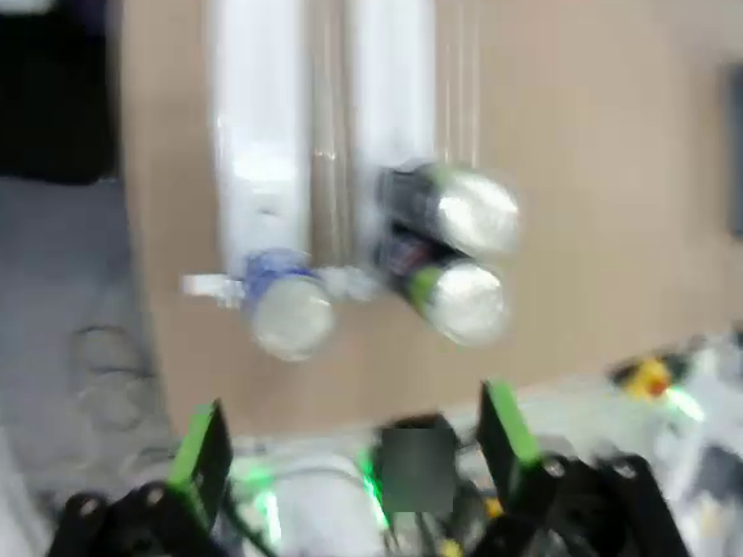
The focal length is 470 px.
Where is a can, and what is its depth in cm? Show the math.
Pixel: (288, 302)
Opposite edges: (250, 317), (327, 289)
Apparent span = √((327 − 250)² + (317 − 289)²) = 82 px
True span ≈ 4.8 cm
Distance from the camera = focal length × true span / apparent span = 470 × 4.8 / 82 = 27.5 cm
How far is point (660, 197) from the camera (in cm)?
50.2
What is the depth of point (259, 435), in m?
0.441
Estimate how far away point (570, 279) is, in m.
0.487
